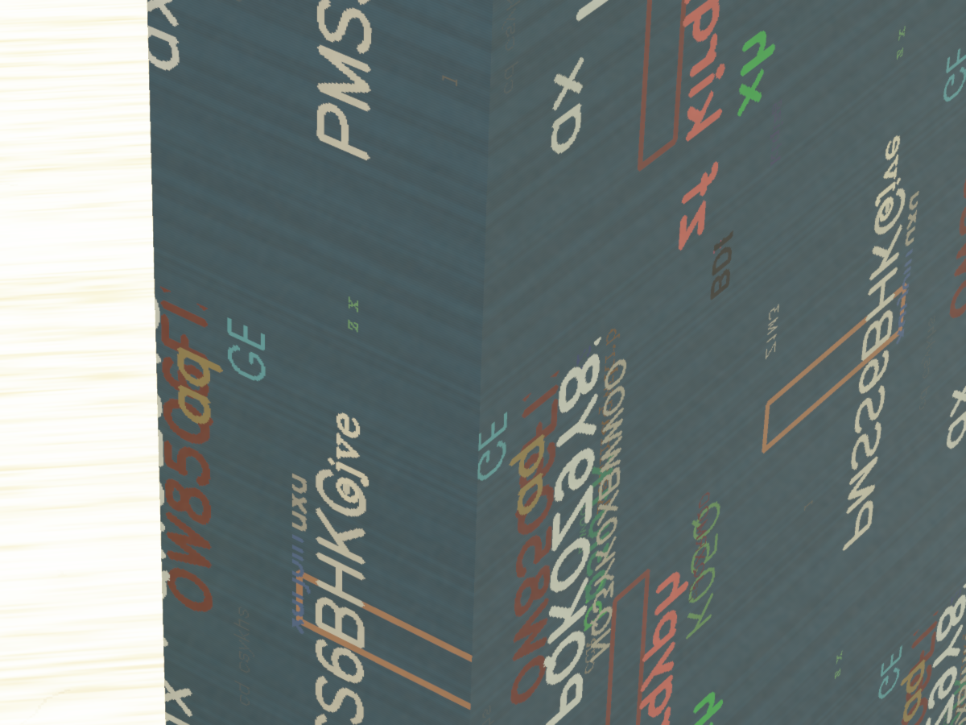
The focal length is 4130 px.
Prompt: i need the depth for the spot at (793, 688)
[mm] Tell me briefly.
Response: Estimated at 610 mm.

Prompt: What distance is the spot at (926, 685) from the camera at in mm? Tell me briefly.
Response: The depth is 654 mm.

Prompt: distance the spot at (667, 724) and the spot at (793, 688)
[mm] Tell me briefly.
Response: It comes to 38 mm.

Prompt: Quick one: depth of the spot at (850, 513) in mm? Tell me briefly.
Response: Around 603 mm.

